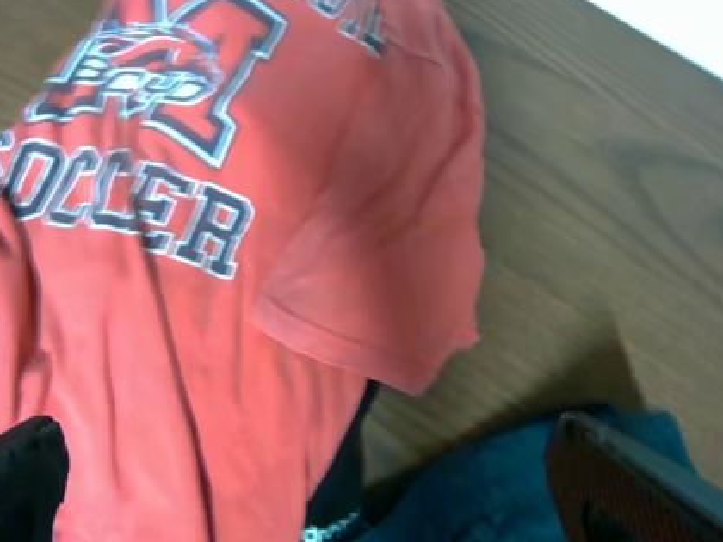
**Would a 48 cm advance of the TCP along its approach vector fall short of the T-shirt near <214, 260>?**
no

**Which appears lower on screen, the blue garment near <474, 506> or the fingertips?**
the blue garment near <474, 506>

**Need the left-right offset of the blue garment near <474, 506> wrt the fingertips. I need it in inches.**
3.7 right

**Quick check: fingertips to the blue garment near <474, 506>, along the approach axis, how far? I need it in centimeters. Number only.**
14.9

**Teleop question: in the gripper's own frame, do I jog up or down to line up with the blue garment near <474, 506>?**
down

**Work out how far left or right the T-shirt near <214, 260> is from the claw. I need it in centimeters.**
5.4 left

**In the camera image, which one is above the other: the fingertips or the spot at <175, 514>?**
the fingertips

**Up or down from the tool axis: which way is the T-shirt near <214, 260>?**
down

